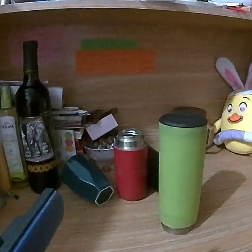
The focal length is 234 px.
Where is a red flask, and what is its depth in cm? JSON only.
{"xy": [130, 169], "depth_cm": 39.9}
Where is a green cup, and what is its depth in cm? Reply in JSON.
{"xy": [180, 171], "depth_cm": 30.1}
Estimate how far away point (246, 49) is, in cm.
67.1
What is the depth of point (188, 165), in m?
0.30
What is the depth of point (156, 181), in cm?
43.1
